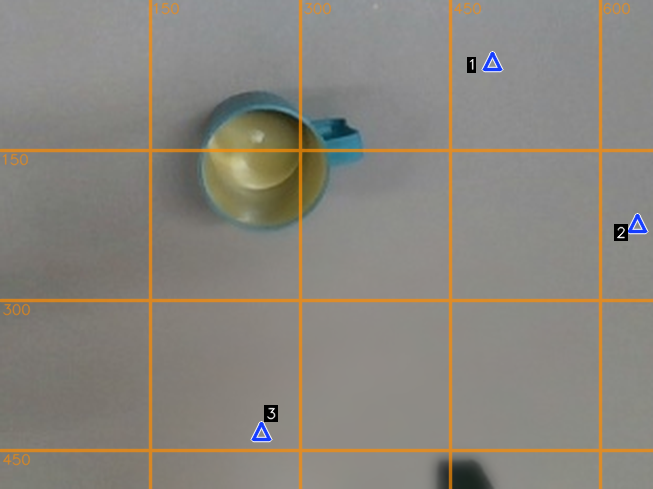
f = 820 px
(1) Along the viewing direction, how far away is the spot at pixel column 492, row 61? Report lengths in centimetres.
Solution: Roughly 60.2cm
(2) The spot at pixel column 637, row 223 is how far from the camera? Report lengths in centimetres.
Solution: Roughly 65.7cm
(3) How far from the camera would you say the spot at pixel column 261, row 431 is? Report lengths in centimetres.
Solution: Roughly 67.5cm
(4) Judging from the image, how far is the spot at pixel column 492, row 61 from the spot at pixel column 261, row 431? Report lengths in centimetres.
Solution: Roughly 34.4cm
